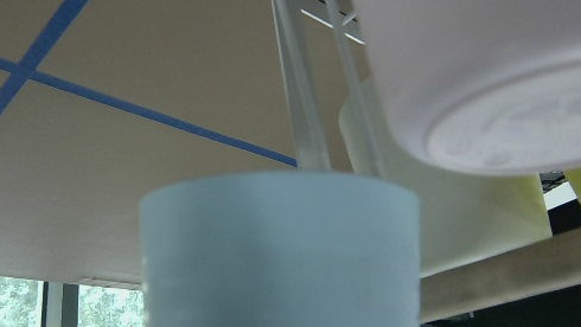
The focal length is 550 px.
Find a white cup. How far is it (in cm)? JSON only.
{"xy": [282, 274], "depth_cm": 9.2}
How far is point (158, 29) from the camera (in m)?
0.297
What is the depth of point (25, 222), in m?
0.517
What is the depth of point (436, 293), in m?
0.164
